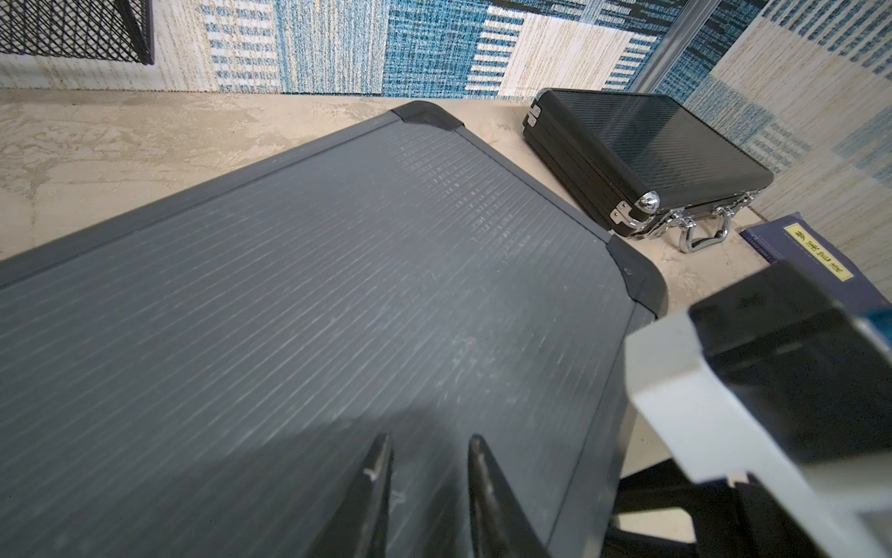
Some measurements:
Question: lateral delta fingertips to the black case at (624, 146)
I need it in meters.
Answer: 0.219m right, roughly.

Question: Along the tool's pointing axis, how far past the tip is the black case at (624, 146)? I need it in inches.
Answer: 12.3in or so.

